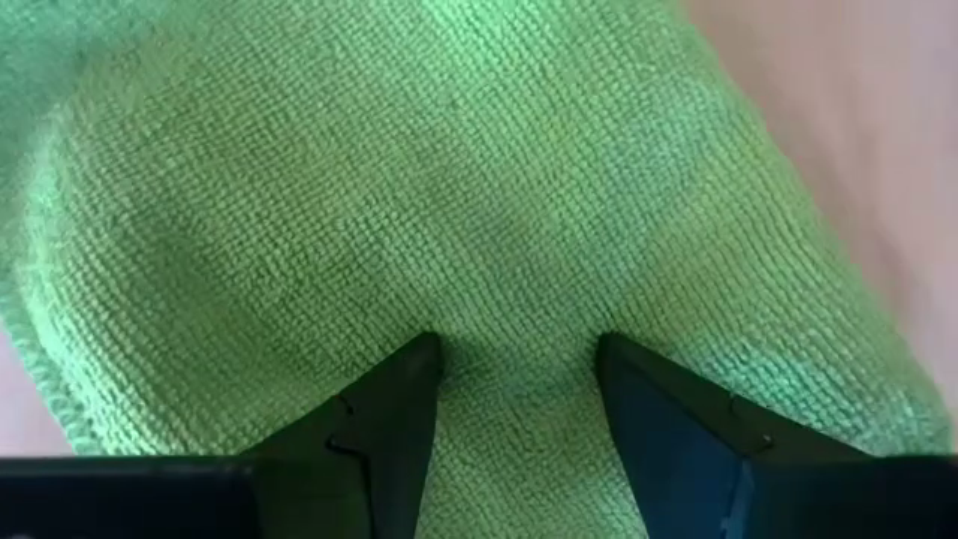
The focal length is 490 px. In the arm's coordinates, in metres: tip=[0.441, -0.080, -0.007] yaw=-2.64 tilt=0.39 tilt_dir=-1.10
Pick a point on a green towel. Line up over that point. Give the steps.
Green towel: at (318, 177)
Going straight down, the gripper lands at: (527, 358)
Offset right in the image ≈ -0.046 m
Offset up in the image ≈ 0.040 m
Image right, in the arm's axes = (cos(yaw), sin(yaw)) = (cos(-2.64), sin(-2.64)) = (-0.877, -0.481)
Image up, in the arm's axes = (-sin(yaw), cos(yaw)) = (0.481, -0.877)
Move = offset right × image right + offset up × image up = -0.046 × (-0.877, -0.481) + 0.040 × (0.481, -0.877) = (0.060, -0.013) m
Target = tip + move = (0.441, -0.080) + (0.060, -0.013) = (0.501, -0.093) m
Length of the move = √(0.060² + (-0.013)²) = 0.061 m
Lined up before moving (within 0.02 m)? 0.061 ≥ 0.02, so no
